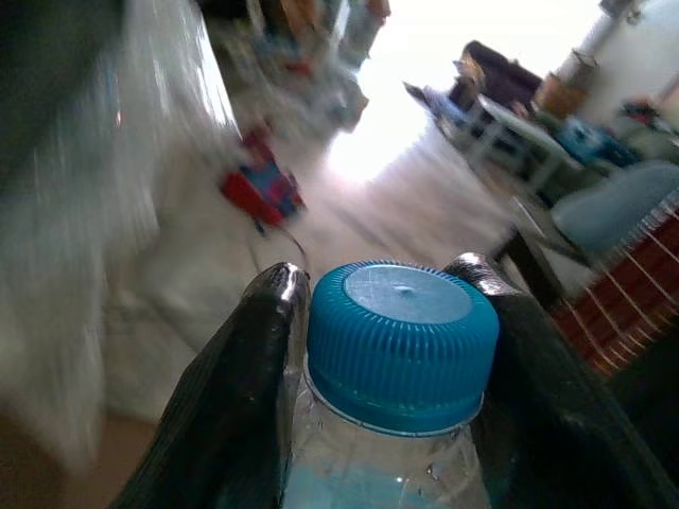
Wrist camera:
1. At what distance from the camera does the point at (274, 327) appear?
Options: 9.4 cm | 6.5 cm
6.5 cm
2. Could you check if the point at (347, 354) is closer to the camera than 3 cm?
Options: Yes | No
No
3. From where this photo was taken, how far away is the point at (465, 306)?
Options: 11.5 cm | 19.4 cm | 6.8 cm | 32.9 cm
6.8 cm
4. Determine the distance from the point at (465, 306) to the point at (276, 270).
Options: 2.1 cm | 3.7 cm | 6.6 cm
3.7 cm
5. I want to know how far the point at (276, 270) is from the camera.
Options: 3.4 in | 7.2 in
3.4 in
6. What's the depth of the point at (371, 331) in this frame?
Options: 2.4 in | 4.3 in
2.4 in
